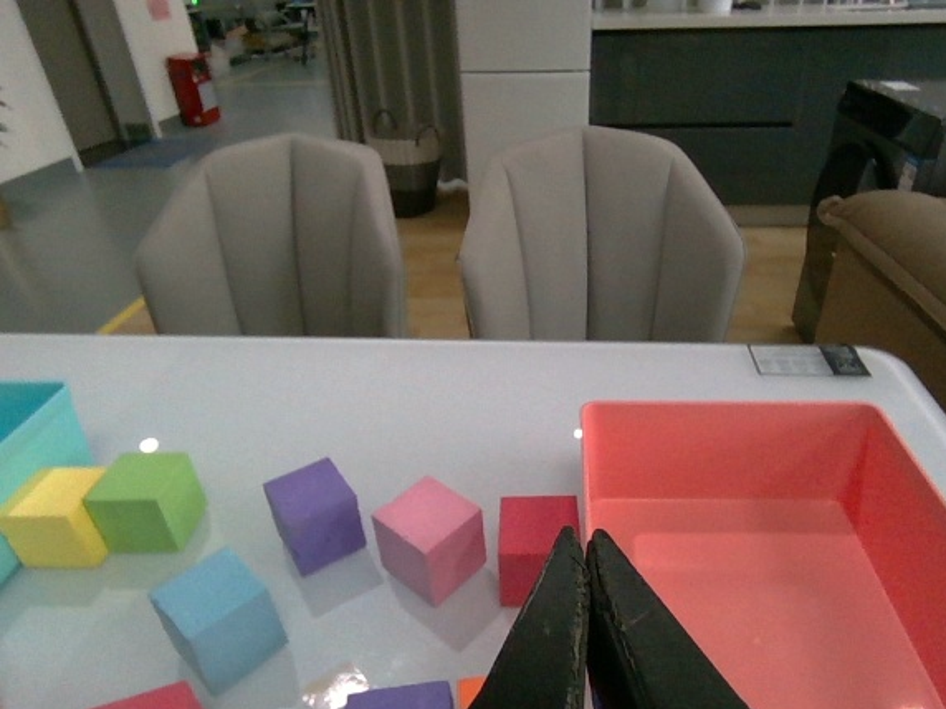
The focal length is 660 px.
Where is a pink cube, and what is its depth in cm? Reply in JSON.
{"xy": [427, 529], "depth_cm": 49.2}
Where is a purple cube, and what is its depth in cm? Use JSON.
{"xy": [310, 499], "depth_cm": 52.1}
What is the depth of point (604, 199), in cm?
107.6
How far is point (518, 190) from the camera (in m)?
1.065
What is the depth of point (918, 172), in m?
1.619
